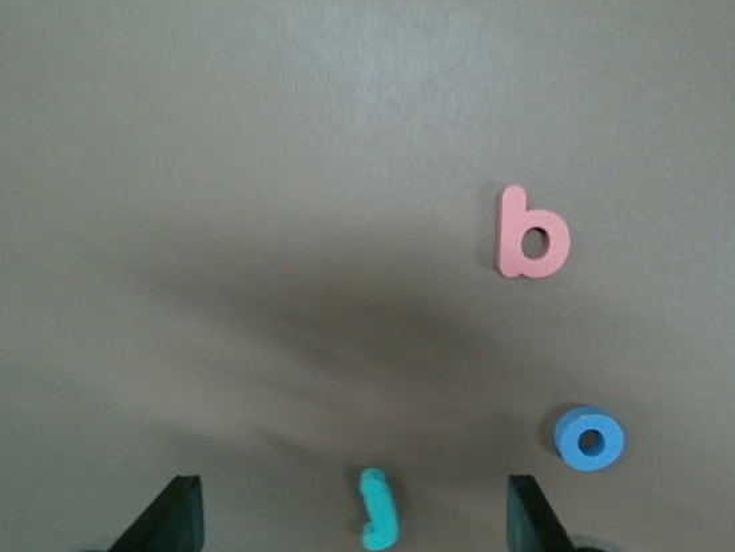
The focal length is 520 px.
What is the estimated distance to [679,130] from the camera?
18.1 centimetres

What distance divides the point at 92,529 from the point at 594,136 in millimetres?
257

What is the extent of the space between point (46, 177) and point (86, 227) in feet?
0.074

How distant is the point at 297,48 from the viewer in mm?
183

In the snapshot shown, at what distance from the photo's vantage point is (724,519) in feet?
0.681

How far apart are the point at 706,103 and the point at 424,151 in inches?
3.98

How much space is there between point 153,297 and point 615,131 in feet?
0.598

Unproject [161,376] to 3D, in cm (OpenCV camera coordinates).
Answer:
(-8.2, 4.0, 20.8)

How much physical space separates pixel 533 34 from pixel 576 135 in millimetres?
38

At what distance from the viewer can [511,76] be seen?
0.181 meters

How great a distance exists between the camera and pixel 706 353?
0.195m

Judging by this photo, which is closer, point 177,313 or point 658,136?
point 658,136

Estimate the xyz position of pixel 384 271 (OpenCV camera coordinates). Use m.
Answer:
(0.006, -0.001, 0.196)

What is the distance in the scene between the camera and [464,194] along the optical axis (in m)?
0.189

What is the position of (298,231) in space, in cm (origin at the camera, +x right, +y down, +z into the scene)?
(-2.5, -1.6, 19.5)

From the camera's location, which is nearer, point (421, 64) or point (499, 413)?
point (421, 64)

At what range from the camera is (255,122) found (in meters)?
0.188

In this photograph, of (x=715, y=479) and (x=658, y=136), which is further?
(x=715, y=479)

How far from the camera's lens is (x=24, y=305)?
8.07 inches

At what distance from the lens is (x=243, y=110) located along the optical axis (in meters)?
0.188
